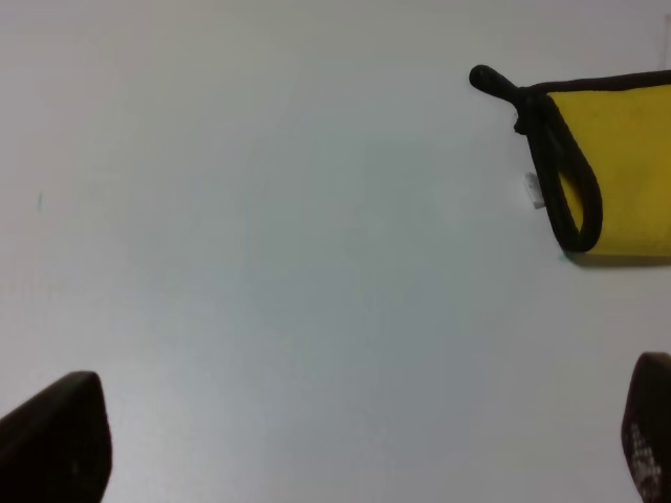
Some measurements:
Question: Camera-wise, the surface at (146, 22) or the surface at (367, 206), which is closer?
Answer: the surface at (367, 206)

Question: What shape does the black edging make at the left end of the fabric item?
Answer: A narrow loop

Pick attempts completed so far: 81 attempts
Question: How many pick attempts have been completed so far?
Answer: 81 attempts

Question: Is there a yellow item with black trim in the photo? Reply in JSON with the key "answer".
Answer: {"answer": "yes"}

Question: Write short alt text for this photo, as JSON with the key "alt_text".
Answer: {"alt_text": "A mostly bare pale surface with a fabric item at the upper right and dark gripper tips at the lower corners."}

